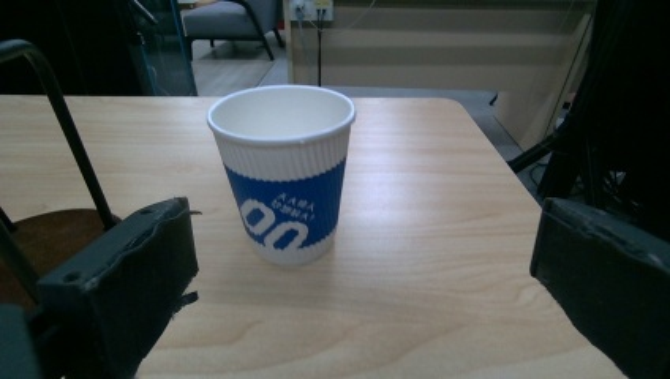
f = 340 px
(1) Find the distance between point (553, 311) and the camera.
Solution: About 0.186 m from the camera.
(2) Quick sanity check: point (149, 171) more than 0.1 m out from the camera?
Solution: Yes
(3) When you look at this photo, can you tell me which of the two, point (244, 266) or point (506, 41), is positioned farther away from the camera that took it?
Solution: Point (506, 41) lies farther out.
